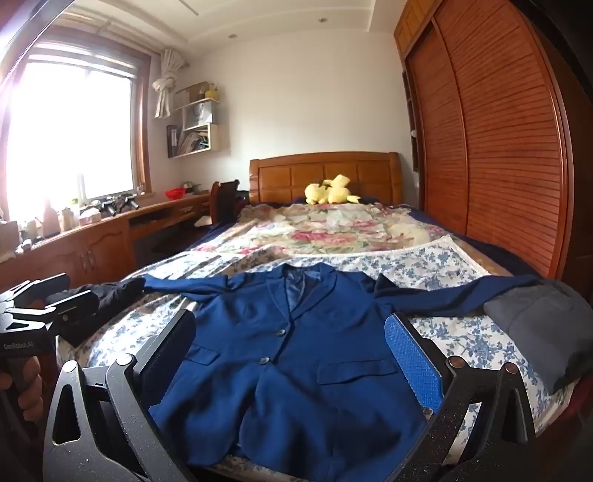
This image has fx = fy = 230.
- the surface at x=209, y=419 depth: 243 millimeters
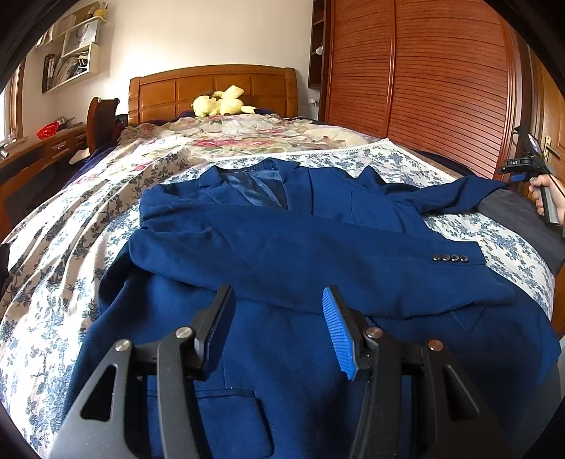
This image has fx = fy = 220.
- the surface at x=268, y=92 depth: 1582 millimeters
